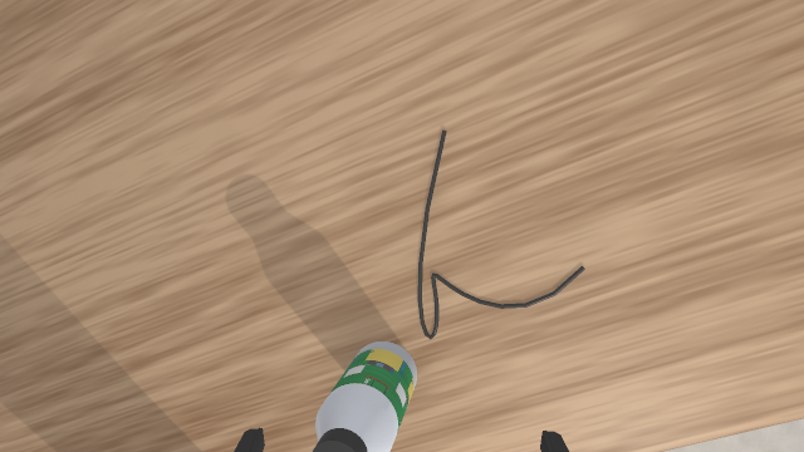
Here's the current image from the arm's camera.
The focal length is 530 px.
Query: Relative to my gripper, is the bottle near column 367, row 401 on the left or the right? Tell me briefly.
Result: Measured against the claw, the bottle near column 367, row 401 lies left.
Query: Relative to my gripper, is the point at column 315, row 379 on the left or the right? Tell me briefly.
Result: Measured against the claw, the point at column 315, row 379 lies left.
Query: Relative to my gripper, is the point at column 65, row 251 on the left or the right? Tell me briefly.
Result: Measured against the claw, the point at column 65, row 251 lies left.
